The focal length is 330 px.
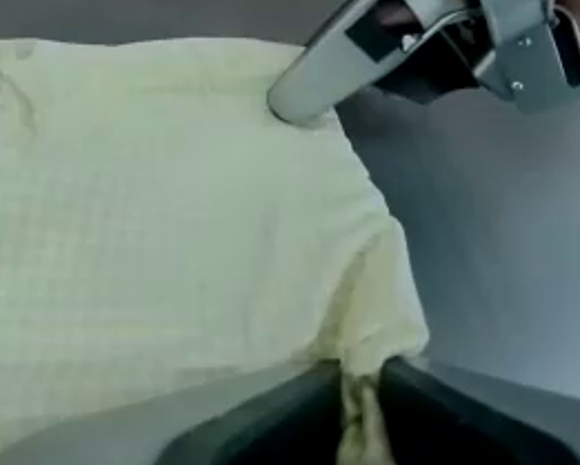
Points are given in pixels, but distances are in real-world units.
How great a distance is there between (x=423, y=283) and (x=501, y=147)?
157 mm

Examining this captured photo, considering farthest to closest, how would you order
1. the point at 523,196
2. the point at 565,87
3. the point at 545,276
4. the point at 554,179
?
the point at 554,179 → the point at 523,196 → the point at 545,276 → the point at 565,87

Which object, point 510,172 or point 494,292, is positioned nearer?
point 494,292

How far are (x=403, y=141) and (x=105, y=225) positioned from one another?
17.0 cm

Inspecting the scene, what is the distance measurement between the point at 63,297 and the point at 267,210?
0.294 ft

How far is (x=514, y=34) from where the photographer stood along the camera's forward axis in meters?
0.099

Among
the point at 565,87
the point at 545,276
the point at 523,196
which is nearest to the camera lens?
the point at 565,87

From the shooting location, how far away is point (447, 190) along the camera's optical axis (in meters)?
0.179

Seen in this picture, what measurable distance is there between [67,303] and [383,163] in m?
0.166

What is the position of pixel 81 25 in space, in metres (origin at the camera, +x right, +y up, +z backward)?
(-0.172, 0.155, -0.223)

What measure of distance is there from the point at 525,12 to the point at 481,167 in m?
0.124

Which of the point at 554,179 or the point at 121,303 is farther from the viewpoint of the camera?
the point at 554,179

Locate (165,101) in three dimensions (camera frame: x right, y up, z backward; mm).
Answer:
(-65, 65, -162)

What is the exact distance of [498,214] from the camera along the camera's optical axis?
0.571ft

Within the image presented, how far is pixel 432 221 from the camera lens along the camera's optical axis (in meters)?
0.162

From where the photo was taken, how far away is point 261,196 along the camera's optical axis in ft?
0.478

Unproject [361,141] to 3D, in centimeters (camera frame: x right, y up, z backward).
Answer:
(4.1, 5.4, -18.9)

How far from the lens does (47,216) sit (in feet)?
0.446

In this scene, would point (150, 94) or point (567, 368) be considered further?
point (150, 94)

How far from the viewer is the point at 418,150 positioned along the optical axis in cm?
19.6

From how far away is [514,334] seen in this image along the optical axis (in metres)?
0.129

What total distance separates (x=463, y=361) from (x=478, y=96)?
0.845ft

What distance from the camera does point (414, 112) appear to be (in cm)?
22.3
